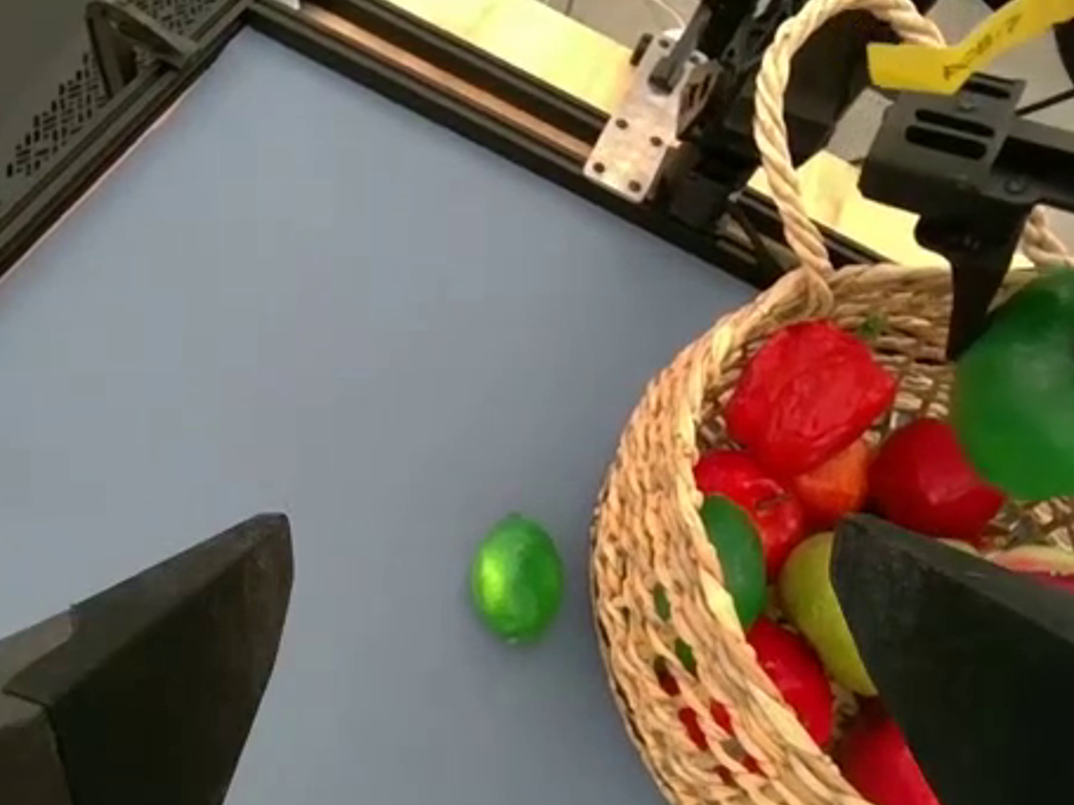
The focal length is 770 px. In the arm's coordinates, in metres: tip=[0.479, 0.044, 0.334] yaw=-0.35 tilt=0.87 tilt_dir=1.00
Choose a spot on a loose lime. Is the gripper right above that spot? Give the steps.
Loose lime: pixel (520, 577)
Spot straight below the gripper: (355, 757)
Offset right in the image ≈ 0.075 m
Offset up in the image ≈ 0.086 m
Image right, in the arm's axes = (cos(yaw), sin(yaw)) = (cos(-0.35), sin(-0.35)) = (0.939, -0.343)
Image up, in the arm's axes = (-sin(yaw), cos(yaw)) = (0.343, 0.939)
Move = offset right × image right + offset up × image up = 0.075 × (0.939, -0.343) + 0.086 × (0.343, 0.939) = (0.100, 0.055) m
New position = tip + move = (0.479, 0.044) + (0.100, 0.055) = (0.579, 0.099) m
Distance to move = √(0.100² + 0.055²) = 0.114 m
Lined up (within 0.02 m)? 0.114 ≥ 0.02, so no
